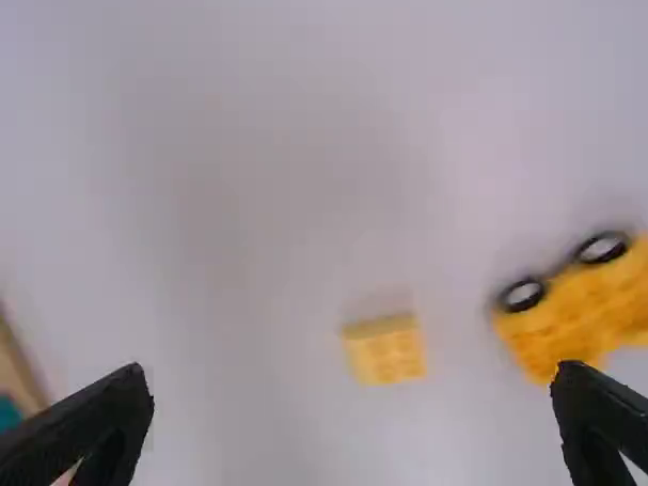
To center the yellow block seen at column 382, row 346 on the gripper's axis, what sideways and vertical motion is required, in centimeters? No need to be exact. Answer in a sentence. The in-plane displacement from the gripper axis to the yellow block seen at column 382, row 346 amounts to 2 cm to the right and 9 cm down.
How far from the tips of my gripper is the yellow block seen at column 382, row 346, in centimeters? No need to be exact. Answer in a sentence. The yellow block seen at column 382, row 346 sits 15 cm from the gripper's fingertips.
